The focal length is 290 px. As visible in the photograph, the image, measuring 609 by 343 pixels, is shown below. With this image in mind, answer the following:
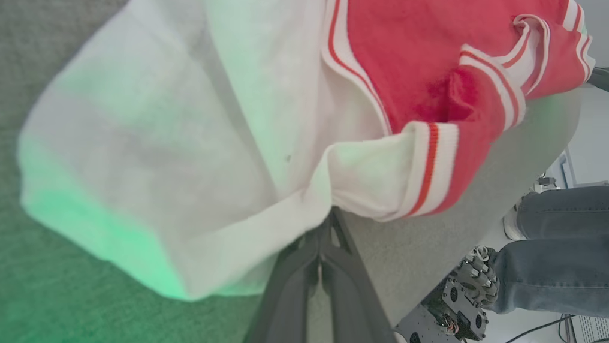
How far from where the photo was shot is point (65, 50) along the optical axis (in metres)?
0.07

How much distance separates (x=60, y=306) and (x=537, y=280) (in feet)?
2.29

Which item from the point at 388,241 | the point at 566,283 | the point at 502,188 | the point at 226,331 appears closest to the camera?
the point at 226,331

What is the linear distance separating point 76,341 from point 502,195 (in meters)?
0.23

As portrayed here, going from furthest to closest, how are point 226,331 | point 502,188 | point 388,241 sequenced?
point 502,188, point 388,241, point 226,331

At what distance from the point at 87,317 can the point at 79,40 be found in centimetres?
6.8

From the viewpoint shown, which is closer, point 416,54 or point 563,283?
point 416,54

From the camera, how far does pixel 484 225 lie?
18.2 centimetres

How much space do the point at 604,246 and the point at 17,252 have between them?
2.467 feet

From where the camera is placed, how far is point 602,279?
17.81 inches

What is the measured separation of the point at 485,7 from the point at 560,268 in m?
0.56

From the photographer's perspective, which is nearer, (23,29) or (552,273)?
(23,29)

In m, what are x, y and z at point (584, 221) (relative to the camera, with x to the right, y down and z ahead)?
(0.640, 0.114, 0.605)

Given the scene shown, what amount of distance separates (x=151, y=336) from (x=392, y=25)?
14.8 cm

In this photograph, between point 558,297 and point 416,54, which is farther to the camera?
point 558,297

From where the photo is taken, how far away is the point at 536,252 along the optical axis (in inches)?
21.30

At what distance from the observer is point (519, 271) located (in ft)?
1.77

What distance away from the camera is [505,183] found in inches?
7.80

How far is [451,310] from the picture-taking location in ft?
1.39

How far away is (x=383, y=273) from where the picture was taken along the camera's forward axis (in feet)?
0.42

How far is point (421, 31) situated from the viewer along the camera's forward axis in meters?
0.14

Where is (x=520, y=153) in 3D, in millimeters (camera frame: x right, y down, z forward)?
(169, -14, 215)

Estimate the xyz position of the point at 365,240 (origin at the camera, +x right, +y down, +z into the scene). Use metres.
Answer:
(0.026, 0.029, 0.121)
